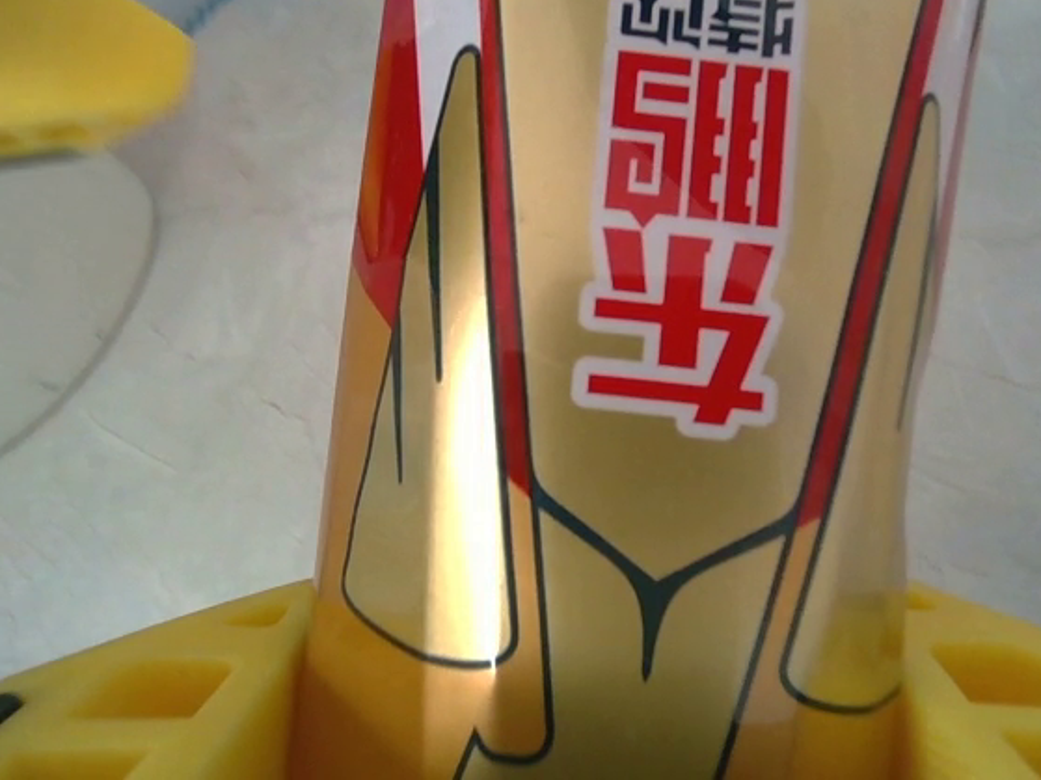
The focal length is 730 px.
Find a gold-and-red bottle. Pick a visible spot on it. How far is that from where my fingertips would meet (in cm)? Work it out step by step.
Where the fingertips would meet: at (572, 611), depth: about 9.3 cm
Gold-and-red bottle: at (671, 108), depth: about 5.8 cm
Forward = object depth - fingertip depth = 5.8 - 9.3 = -3.5 cm
Right of the fingertips: about 0.7 cm
Down from the fingertips: about -5.3 cm
Straight-line distance = sqrt(forward^2 + right^2 + down^2) = sqrt((-3.5)^2 + 0.7^2 + (-5.3)^2) = 6.4 cm
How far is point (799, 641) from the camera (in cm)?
5.9
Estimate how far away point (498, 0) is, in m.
0.060
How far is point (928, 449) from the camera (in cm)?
21.4
